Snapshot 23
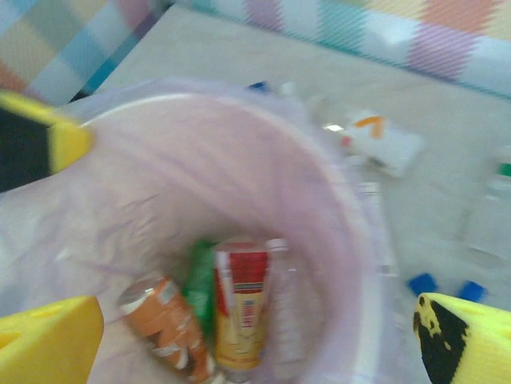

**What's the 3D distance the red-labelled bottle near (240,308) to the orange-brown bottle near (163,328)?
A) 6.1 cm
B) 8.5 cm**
B

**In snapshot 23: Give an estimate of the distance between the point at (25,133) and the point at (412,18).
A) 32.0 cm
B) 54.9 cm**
B

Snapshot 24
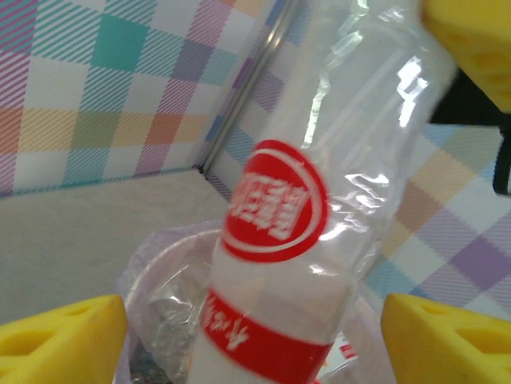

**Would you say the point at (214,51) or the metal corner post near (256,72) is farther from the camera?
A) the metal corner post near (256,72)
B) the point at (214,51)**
A

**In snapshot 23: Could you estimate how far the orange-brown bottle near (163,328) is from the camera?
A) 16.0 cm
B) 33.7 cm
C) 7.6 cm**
B

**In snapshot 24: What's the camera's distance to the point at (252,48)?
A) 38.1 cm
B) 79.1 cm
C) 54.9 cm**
B

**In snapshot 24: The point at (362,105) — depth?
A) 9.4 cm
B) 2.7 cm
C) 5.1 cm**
A

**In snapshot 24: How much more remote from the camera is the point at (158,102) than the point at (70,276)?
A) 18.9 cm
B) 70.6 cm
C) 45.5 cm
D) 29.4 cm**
A

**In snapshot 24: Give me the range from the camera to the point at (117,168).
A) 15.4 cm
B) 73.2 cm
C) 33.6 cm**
B

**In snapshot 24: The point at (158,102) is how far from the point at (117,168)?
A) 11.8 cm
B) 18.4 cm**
B

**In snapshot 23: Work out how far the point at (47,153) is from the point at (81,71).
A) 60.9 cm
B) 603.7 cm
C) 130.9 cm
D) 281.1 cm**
A

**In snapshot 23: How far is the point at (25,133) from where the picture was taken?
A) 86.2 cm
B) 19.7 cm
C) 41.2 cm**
B

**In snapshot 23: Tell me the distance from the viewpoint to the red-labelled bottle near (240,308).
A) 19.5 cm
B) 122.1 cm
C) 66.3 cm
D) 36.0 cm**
D

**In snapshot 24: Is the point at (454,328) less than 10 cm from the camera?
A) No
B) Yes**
B

